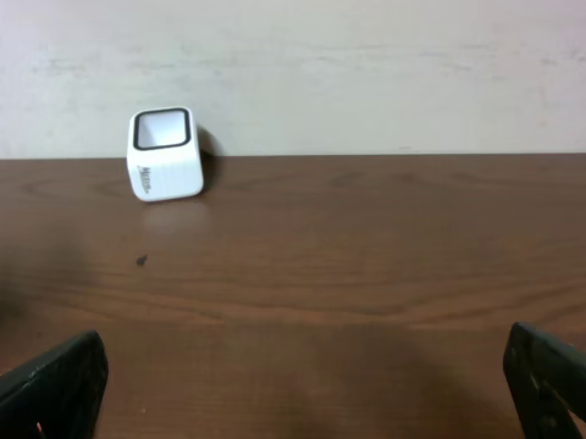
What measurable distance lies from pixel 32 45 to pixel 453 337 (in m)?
0.649

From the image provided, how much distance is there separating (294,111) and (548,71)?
13.17 inches

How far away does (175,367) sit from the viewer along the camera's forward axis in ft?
0.940

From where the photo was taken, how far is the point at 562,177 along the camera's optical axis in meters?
0.497

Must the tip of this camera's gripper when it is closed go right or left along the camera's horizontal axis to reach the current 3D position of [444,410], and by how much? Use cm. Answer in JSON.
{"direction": "right", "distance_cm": 9.5}

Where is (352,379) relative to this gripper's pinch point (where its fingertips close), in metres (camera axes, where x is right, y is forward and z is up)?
(0.039, 0.175, -0.075)

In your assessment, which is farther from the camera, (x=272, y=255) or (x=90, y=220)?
(x=90, y=220)

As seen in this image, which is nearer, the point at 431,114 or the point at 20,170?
the point at 431,114

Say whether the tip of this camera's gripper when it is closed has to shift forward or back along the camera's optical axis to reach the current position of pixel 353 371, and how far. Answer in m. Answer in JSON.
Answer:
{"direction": "forward", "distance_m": 0.181}

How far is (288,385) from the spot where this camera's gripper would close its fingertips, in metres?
0.190

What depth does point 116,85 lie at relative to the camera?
0.575m

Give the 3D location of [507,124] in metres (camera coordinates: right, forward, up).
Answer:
(0.297, 0.541, 0.131)

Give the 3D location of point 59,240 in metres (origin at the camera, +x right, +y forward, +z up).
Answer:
(-0.258, 0.438, -0.023)

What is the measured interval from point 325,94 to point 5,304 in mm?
436

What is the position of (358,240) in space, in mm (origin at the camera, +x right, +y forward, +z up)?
(67, 406, -22)

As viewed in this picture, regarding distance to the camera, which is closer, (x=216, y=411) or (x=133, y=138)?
(x=216, y=411)

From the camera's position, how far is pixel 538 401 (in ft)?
0.270

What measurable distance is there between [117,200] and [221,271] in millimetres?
219

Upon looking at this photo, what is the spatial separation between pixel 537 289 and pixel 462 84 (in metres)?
0.305

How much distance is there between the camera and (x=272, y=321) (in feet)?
1.048

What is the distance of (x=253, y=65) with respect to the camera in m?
0.537

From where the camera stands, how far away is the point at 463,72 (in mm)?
511

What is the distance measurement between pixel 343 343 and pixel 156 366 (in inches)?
5.43

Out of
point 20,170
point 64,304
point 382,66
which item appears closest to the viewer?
point 64,304

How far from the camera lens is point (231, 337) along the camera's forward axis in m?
0.308

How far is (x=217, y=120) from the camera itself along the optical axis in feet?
1.919

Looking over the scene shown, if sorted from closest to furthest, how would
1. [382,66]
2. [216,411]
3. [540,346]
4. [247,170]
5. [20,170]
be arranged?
[540,346] < [216,411] < [382,66] < [247,170] < [20,170]
